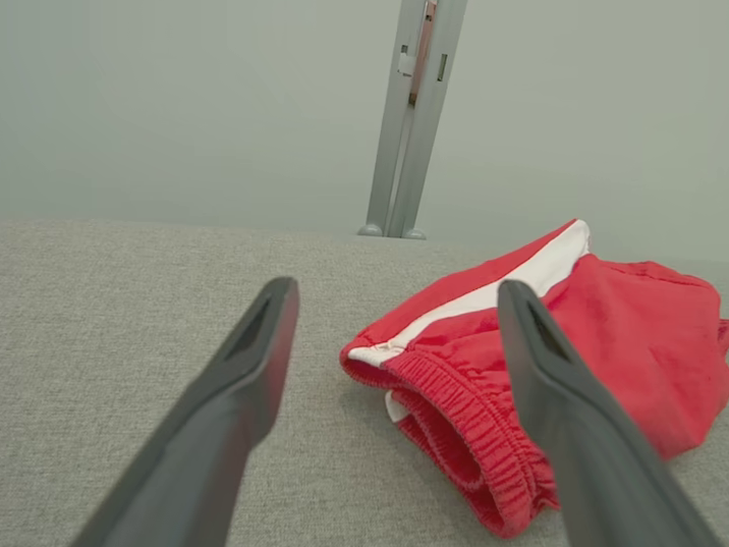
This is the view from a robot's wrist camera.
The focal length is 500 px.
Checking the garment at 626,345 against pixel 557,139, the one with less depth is the garment at 626,345.
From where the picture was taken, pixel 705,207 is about 84.2 centimetres away.
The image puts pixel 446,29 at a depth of 64.0 centimetres.
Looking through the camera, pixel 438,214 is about 77.9 centimetres away.
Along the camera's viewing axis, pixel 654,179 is 79.9 centimetres out.
